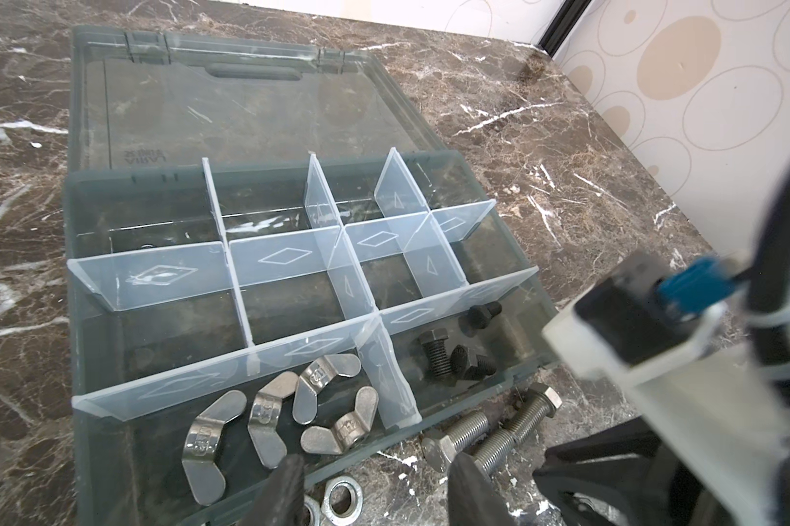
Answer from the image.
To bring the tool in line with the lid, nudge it left.
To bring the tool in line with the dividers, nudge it left.
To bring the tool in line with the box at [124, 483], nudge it left.
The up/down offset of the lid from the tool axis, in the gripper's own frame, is 3 in up.
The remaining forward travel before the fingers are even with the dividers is 6 in.
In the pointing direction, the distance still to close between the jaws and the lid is 12 in.
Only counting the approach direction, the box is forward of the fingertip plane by 2 in.
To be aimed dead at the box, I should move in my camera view down.
